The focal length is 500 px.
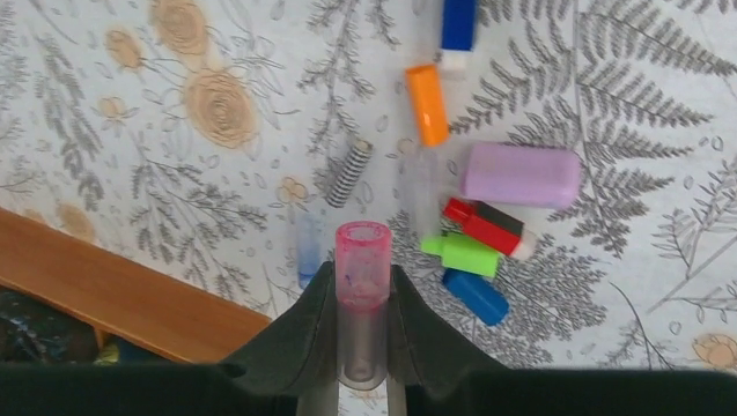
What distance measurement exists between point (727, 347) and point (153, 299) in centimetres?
29.9

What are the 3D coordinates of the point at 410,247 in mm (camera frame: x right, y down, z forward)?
(20, 19, 241)

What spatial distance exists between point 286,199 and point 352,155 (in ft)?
0.166

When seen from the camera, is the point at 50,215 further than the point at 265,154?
Yes

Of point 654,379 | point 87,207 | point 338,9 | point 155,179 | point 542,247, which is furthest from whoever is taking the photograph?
point 87,207

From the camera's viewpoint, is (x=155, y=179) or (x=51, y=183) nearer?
(x=155, y=179)

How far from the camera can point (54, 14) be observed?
0.243m

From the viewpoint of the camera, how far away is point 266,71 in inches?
8.60

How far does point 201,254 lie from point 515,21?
21.7 cm

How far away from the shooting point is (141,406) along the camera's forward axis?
0.105 ft

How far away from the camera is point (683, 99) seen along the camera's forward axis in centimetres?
16.8

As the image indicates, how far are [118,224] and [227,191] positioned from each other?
9.7 cm

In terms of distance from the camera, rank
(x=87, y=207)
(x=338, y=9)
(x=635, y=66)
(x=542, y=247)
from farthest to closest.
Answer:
1. (x=87, y=207)
2. (x=542, y=247)
3. (x=338, y=9)
4. (x=635, y=66)

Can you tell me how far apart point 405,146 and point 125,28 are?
144mm

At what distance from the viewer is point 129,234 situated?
312mm

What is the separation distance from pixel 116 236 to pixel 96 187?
3.5 cm

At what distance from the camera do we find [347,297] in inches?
4.45

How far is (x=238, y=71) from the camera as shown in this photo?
0.732ft

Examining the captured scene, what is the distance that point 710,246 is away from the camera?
19.0cm

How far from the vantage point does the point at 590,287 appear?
218 millimetres

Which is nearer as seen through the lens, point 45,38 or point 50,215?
point 45,38

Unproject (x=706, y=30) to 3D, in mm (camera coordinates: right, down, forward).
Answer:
(107, -56, 155)

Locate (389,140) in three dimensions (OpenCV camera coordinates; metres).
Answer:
(0.009, -0.029, 0.215)
